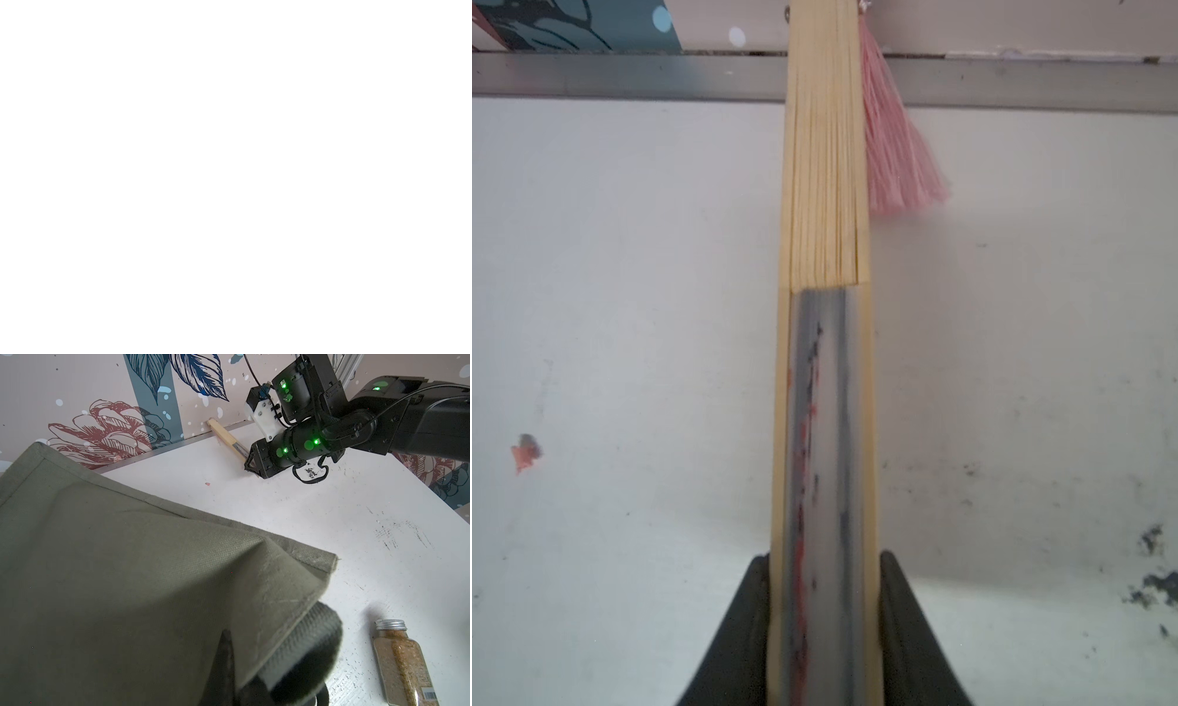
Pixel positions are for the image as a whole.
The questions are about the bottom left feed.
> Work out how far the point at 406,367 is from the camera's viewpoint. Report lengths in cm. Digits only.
52.5
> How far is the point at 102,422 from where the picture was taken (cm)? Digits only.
39.8
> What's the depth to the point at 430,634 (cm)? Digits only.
37.8
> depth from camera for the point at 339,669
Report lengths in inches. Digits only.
13.1
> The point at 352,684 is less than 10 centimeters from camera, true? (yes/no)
no
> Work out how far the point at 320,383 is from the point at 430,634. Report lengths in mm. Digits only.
462
